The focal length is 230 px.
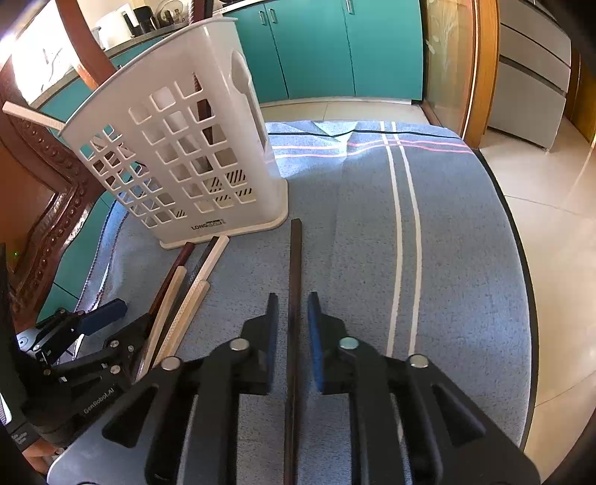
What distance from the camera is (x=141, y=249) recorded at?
0.210 meters

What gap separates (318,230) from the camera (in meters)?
0.171

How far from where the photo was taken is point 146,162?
12.5cm

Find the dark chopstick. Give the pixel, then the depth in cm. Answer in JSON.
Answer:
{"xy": [295, 269], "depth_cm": 15.3}

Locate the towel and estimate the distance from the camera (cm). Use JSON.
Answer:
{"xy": [466, 261], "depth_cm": 12.4}

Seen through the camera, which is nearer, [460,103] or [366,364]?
[366,364]

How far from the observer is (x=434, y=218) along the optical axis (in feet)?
0.480

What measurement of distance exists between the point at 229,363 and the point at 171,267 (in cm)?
15.3

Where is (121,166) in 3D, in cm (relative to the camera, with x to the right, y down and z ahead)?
(-12.3, -5.4, 12.3)

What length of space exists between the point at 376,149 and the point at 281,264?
0.143 metres

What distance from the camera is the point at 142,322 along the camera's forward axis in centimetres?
14.4

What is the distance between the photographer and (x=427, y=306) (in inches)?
4.66

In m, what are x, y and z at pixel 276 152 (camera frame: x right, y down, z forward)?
(-0.019, -0.098, 0.237)

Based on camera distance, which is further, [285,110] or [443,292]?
[285,110]

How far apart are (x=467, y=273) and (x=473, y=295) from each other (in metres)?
0.016

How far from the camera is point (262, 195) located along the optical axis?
0.162 m

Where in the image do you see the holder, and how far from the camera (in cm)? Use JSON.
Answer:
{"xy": [179, 149], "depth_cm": 12.1}

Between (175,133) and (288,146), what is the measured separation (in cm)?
14.8

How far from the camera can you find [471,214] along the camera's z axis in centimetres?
14.0

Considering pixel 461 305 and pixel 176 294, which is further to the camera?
pixel 176 294
